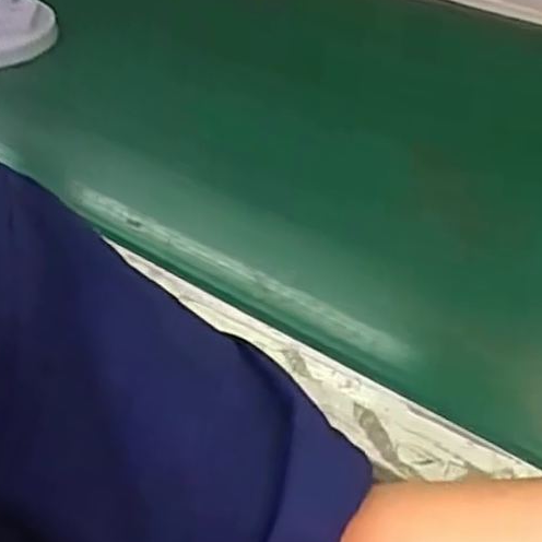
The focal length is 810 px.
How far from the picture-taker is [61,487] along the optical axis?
0.237 m

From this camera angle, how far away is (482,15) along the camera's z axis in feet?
2.227

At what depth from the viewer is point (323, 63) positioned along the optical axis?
82.0 centimetres

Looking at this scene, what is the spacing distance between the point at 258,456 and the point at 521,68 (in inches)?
20.40

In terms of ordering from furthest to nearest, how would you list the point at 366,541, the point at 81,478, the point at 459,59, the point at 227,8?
the point at 227,8, the point at 459,59, the point at 366,541, the point at 81,478

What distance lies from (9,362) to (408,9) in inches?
23.19

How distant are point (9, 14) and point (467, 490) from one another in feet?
1.885

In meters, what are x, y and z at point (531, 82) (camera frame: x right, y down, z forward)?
(0.224, -0.162, 0.696)

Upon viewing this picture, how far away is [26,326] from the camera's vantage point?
229 millimetres

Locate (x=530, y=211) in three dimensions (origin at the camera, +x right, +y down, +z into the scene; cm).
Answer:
(25.4, -5.8, 78.7)

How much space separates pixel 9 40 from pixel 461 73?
38.0 cm

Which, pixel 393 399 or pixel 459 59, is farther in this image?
pixel 459 59

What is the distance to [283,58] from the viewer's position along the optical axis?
0.844 m

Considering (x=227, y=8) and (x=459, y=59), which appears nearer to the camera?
(x=459, y=59)

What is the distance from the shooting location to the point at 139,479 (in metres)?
0.254

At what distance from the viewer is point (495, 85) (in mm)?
714

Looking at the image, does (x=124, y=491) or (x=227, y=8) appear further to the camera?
(x=227, y=8)

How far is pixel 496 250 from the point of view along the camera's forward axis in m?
0.833

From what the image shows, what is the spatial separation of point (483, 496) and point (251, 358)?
10.6 cm

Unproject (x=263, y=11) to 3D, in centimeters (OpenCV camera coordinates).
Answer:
(-0.6, -26.2, 84.3)

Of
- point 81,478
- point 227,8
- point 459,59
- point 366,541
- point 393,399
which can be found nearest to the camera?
point 81,478

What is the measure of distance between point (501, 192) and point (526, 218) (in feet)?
0.121

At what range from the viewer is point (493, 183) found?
0.780 meters
